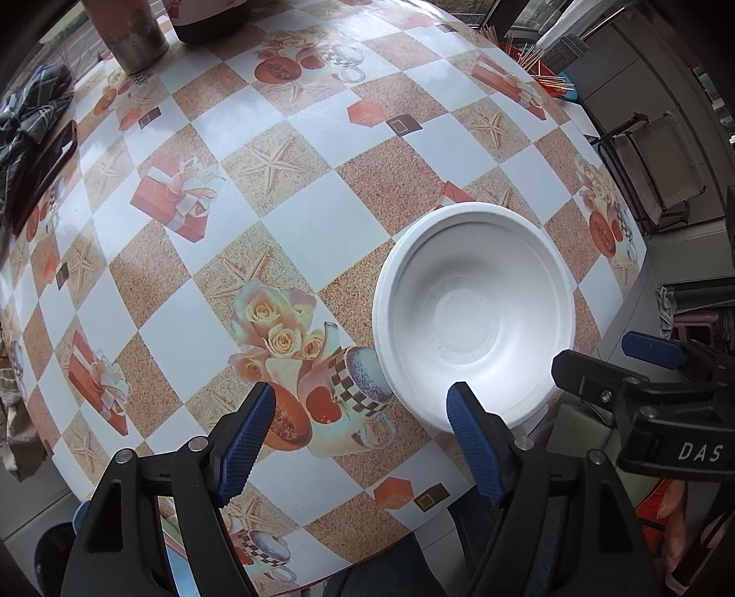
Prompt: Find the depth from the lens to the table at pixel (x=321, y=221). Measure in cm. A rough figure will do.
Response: The distance between the lens and the table at pixel (x=321, y=221) is 18 centimeters.

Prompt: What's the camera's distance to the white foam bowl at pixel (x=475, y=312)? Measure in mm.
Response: The depth of the white foam bowl at pixel (x=475, y=312) is 180 millimeters.

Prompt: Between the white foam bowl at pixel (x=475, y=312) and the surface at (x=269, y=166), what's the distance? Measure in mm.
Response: The surface at (x=269, y=166) lies at a distance from the white foam bowl at pixel (x=475, y=312) of about 177 millimeters.

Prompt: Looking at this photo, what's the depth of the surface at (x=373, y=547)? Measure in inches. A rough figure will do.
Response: The surface at (x=373, y=547) sits 7 inches from the camera.

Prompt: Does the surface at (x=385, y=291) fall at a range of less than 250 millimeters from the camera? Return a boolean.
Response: true

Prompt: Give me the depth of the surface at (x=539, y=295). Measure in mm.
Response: Seen from the camera, the surface at (x=539, y=295) lies at a depth of 157 millimeters.

